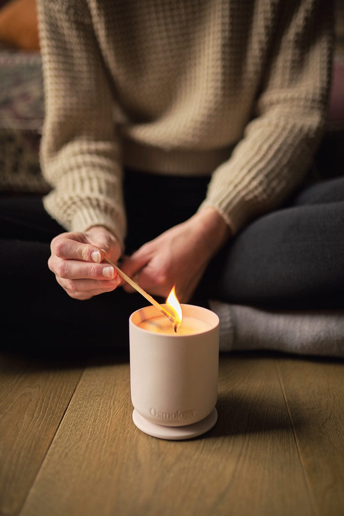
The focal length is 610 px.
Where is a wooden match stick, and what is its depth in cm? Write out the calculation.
Location: (142, 292)
Opposite edges: (102, 250), (176, 324)
Size in the image = √((176 − 102)² + (324 − 250)²) = 105 px
Actual size ≈ 9.9 cm
Depth = focal length × actual size / size in the image = 610 × 9.9 / 105 = 57.5 cm
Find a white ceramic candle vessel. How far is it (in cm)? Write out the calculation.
Location: (174, 372)
Opposite edges: (174, 439), (182, 305)
Size in the image = √((182 − 174)² + (439 − 305)²) = 134 px
Actual size ≈ 12.2 cm
Depth = focal length × actual size / size in the image = 610 × 12.2 / 134 = 55.5 cm
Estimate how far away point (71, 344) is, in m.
0.739
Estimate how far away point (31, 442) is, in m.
0.573
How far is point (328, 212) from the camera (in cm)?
72.4
